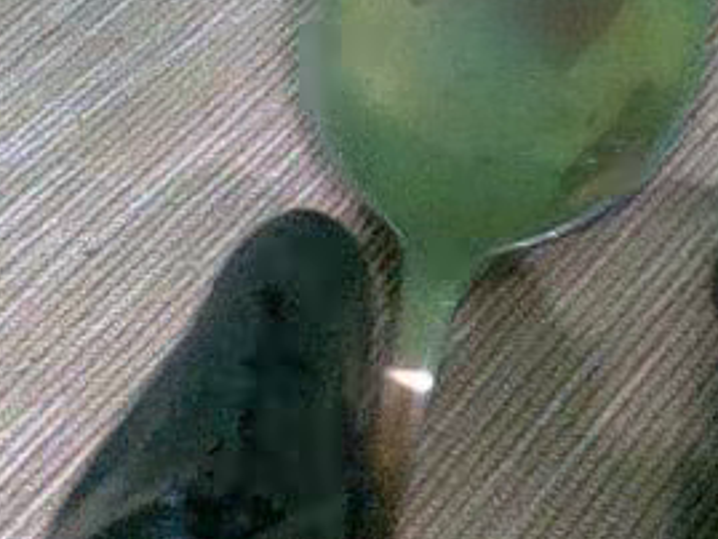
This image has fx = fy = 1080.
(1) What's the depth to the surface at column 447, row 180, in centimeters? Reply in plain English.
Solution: From the viewpoint of this photo, the surface at column 447, row 180 is 11.0 centimetres away.
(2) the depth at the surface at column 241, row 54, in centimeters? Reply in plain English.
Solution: From the look of it, the surface at column 241, row 54 is 12.4 centimetres from the camera.
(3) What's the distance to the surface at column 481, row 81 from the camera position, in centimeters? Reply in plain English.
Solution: Relative to the camera, the surface at column 481, row 81 sits at a depth of 11.2 centimetres.
